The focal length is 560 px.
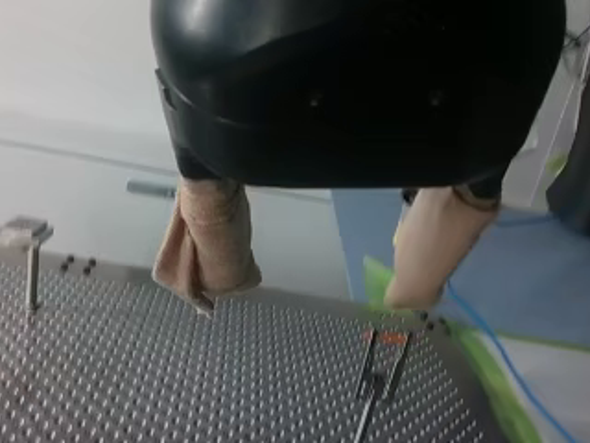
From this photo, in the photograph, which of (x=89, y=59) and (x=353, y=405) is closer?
(x=353, y=405)

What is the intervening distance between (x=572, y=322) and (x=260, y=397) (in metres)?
0.62

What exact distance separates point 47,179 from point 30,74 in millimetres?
235

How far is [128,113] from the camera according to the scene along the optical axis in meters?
1.24

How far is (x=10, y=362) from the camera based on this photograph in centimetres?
54.6

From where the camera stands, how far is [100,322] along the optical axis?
64.7 cm

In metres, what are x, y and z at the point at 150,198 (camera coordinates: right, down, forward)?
(-0.310, -0.049, 1.201)

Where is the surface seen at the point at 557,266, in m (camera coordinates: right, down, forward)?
(0.524, 0.090, 1.122)

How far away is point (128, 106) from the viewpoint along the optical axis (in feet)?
4.05

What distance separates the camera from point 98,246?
121.2 centimetres

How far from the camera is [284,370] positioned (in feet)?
2.08

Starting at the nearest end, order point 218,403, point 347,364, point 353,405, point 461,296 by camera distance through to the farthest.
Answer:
1. point 218,403
2. point 353,405
3. point 347,364
4. point 461,296

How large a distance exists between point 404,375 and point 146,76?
0.86 m

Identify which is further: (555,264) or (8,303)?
(555,264)

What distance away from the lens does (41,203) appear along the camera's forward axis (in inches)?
46.07

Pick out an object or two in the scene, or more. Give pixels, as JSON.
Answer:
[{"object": "forked post", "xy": [378, 370]}]

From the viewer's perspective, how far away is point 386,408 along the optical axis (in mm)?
604

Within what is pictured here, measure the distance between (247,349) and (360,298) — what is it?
0.858 feet
